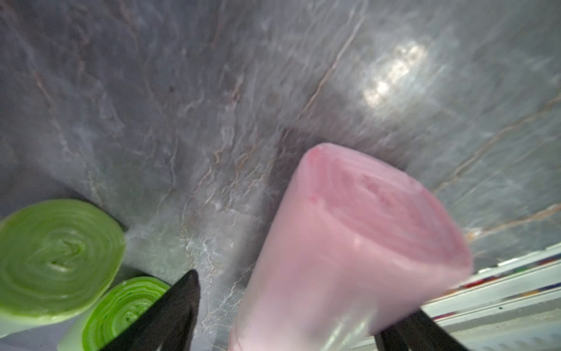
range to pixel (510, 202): 8.0 centimeters
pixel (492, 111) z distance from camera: 6.2 centimeters
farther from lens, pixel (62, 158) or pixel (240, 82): Pixel (62, 158)
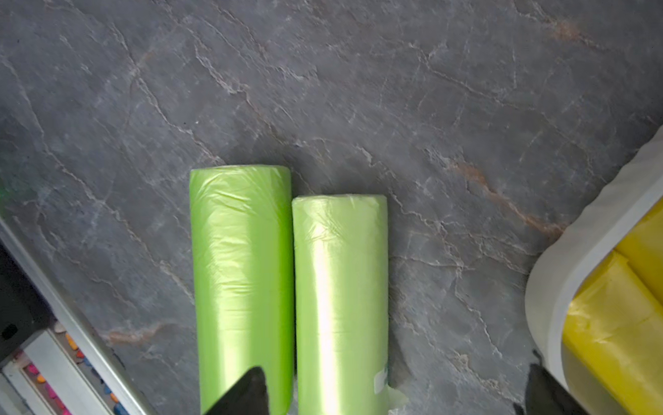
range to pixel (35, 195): 25.1 centimeters
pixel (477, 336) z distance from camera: 19.8 centimeters
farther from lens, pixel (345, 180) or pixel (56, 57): Pixel (56, 57)
